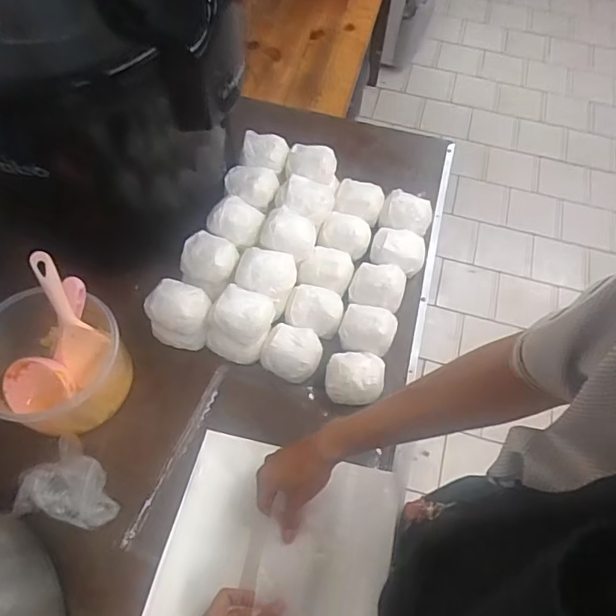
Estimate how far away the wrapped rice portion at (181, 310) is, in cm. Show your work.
Edge pixels: (177, 280), (177, 348)
Real size ≈ 9.9 cm
Apparent size = 348 - 280 = 68 px
Focal length ≈ 500 px
Distance = focal length * real size / apparent size = 500 * 9.9 / 68 = 72.8 cm
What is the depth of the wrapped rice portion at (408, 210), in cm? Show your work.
Edge pixels: (383, 206), (431, 221)
Real size ≈ 8.6 cm
Apparent size = sqrt((431 - 383)^2 + (221 - 206)^2) = 50 px
Distance = focal length * real size / apparent size = 500 * 8.6 / 50 = 86.0 cm
